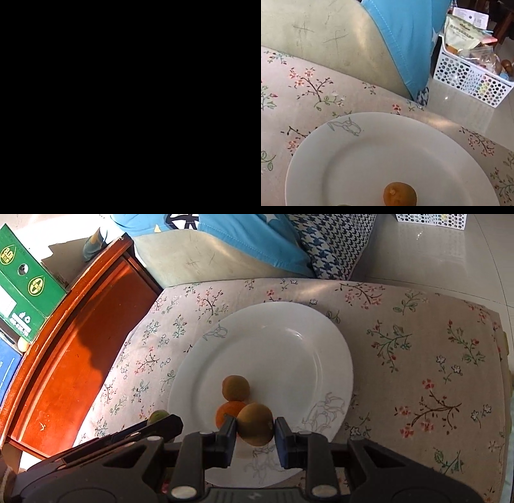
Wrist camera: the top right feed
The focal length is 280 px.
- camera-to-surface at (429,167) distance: 281 millimeters
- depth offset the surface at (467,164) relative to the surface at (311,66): -67 millimeters
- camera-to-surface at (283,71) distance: 340 millimeters
